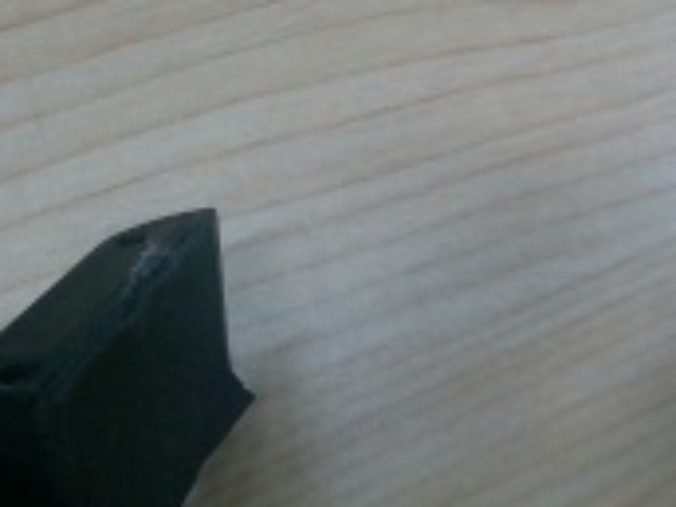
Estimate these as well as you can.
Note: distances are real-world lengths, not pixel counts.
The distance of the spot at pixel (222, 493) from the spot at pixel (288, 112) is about 2.2 in.
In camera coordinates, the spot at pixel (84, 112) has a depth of 5.3 in.
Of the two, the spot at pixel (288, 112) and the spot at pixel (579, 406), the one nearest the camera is the spot at pixel (579, 406).
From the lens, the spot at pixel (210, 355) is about 3.8 in away.
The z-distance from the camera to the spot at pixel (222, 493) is 4.2 in.
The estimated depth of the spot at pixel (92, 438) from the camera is 2.8 in.
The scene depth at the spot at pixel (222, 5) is 5.5 in.
